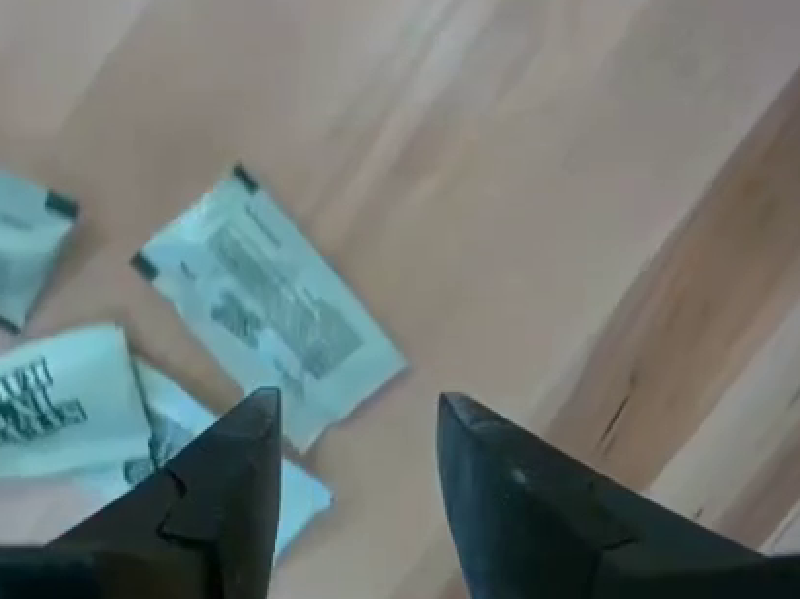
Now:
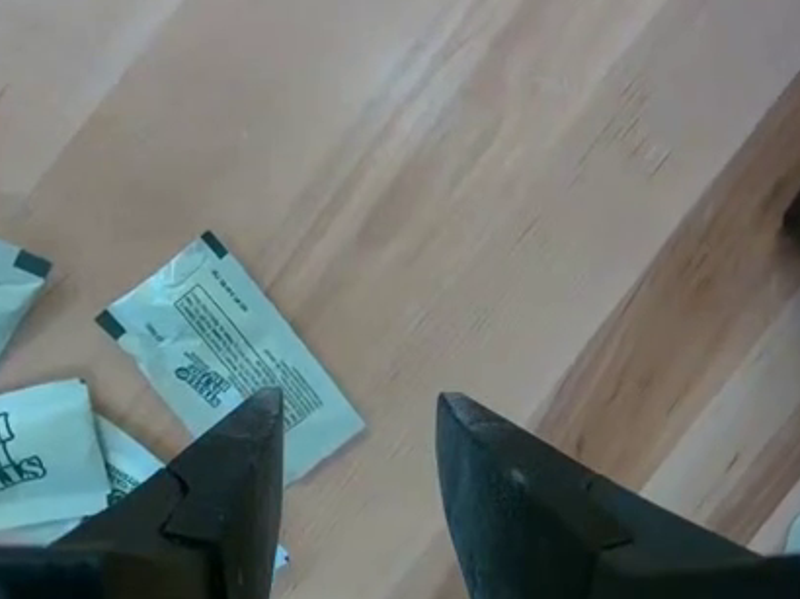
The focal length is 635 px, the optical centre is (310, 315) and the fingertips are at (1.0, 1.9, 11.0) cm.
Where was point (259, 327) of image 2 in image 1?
[294, 264]
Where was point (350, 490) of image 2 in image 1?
[390, 433]
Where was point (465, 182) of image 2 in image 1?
[503, 108]
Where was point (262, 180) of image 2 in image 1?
[291, 111]
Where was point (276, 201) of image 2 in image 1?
[305, 134]
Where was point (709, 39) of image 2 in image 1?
out of view
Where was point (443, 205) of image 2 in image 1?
[480, 134]
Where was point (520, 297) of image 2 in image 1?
[565, 226]
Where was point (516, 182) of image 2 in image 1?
[557, 105]
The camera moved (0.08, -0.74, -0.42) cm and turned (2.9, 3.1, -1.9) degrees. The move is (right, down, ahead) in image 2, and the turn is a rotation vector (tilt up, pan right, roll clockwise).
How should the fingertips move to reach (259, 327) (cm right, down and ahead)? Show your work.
In image 1: (294, 264)
Lens distortion: small
Corrected for the turn = (294, 264) rotated by (-2.9, -3.1, 1.9) degrees = (261, 295)
Disparity in y = 295 - 327 = -32 px
Pixels from centre = 295 - 315 = -20 px
Depth = (focal length * move down - pixels from centre * move ahead) / disparity = (635 * (-0.74) - (-20) * (-0.42)) / (-32) = (-469.9 - 8.4) / (-32) = -478.3 / (-32) = 14.9 cm
Right of the camera = (x - centre x) * depth / focal length = (259 - 310) * 14.9 / 635 = -1.2 cm
Down from the camera = (y - centre y) * depth / focal length = (327 - 315) * 14.9 / 635 = 0.3 cm
Offset = (right, down, depth) - fingertips = (-1.2, 0.3, 14.9) - (1.0, 1.9, 11.0) = (-2.2, -1.6, 3.9) cm
Would closing now pinch that exact spot? no
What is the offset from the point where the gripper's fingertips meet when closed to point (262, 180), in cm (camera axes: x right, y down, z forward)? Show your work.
In image 1: (291, 111)
Lens distortion: small
Corrected for the turn = (291, 111) rotated by (-2.9, -3.1, 1.9) degrees = (263, 144)
Disparity in y = 144 - 180 = -36 px
Pixels from centre = 144 - 315 = -171 px
Depth = (focal length * move down - pixels from centre * move ahead) / disparity = (635 * (-0.74) - (-171) * (-0.42)) / (-36) = (-469.9 - 71.82) / (-36) = -541.72 / (-36) = 15.0 cm
Right of the camera = (x - centre x) * depth / focal length = (262 - 310) * 15.0 / 635 = -1.1 cm
Down from the camera = (y - centre y) * depth / focal length = (180 - 315) * 15.0 / 635 = -3.2 cm
Offset = (right, down, depth) - fingertips = (-1.1, -3.2, 15.0) - (1.0, 1.9, 11.0) = (-2.1, -5.1, 4.0) cm
Would closing now pinch that exact spot? no
